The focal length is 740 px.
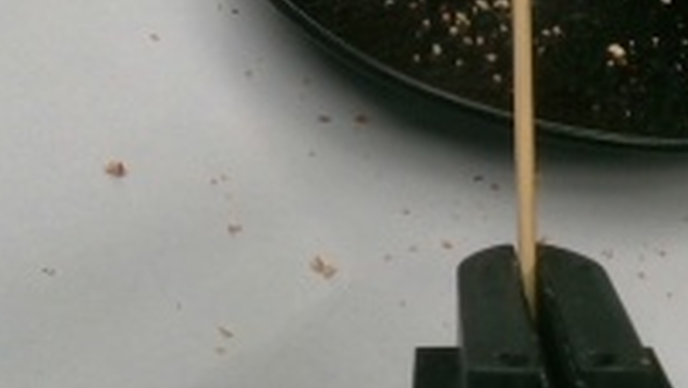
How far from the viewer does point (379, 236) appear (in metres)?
0.17

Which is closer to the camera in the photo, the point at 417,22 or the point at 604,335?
the point at 604,335

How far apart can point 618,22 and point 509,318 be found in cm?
14.8

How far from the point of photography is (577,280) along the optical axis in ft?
0.30

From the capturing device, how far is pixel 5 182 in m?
0.18

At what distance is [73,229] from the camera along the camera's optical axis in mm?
168

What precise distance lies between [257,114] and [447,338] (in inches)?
3.04

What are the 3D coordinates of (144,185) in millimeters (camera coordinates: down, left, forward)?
(-1, 44, 176)

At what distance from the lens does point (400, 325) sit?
151mm

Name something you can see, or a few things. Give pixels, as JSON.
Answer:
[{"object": "bare skewer", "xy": [522, 66]}]

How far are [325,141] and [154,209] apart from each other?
0.141ft

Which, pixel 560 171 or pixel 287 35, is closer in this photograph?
pixel 560 171

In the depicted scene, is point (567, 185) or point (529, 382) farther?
point (567, 185)

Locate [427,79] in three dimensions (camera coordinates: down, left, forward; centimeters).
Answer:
(-2.5, -1.9, 16.6)

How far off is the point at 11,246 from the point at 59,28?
0.235 ft

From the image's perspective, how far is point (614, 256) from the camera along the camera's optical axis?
0.16 meters

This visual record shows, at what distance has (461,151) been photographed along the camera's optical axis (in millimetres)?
184

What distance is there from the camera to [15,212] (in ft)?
0.56
